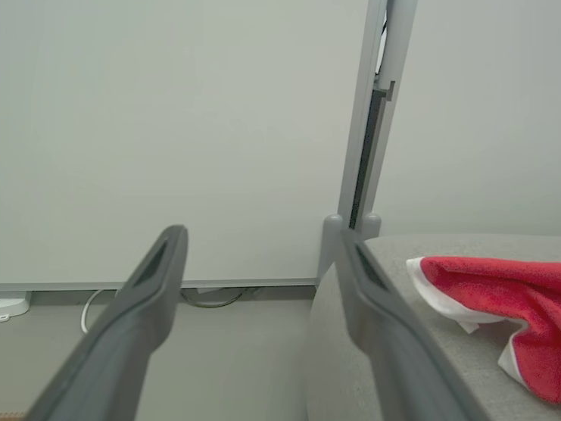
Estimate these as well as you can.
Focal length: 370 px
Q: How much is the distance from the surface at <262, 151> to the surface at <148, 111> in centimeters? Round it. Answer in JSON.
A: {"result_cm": 20}
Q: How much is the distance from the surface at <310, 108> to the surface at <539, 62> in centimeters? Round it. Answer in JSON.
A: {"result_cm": 40}
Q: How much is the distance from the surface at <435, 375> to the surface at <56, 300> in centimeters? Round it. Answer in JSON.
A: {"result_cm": 93}
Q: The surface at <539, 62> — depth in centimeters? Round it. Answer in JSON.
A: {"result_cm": 63}
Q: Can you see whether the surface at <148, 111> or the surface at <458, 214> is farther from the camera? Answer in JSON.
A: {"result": "surface at <458, 214>"}
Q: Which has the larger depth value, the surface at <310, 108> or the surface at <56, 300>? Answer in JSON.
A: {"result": "surface at <56, 300>"}
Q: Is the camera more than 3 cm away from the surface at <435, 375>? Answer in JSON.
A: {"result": true}
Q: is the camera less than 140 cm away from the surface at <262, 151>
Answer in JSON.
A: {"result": true}
